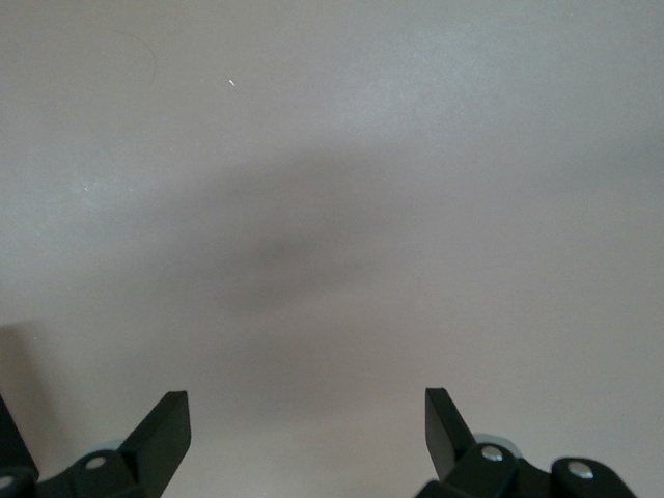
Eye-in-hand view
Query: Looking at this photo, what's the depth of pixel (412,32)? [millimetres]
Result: 369 mm
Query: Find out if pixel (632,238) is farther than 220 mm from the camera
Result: Yes
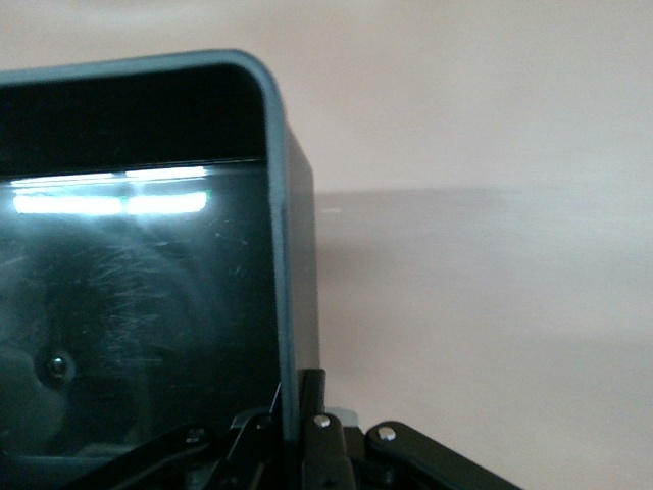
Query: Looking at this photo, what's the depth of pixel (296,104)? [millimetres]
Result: 307 mm
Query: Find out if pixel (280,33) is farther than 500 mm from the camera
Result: No
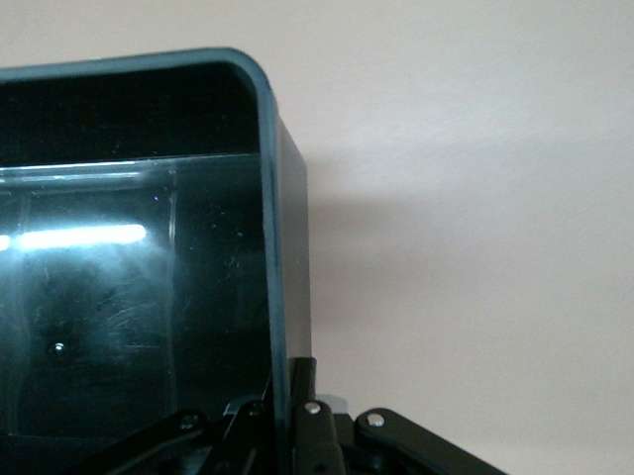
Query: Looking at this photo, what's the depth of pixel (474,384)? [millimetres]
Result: 345 mm
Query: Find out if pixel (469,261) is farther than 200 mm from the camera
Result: Yes
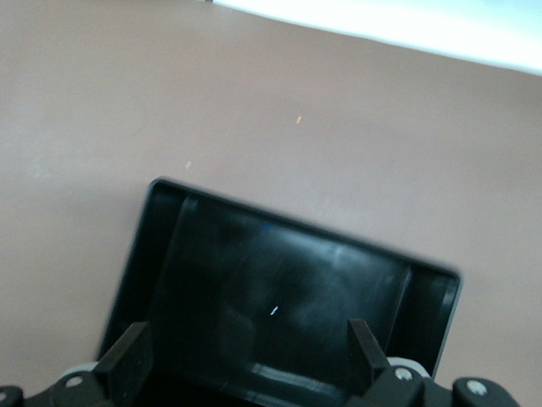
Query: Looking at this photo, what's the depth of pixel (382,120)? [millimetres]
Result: 427 mm
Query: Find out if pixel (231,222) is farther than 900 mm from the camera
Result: No
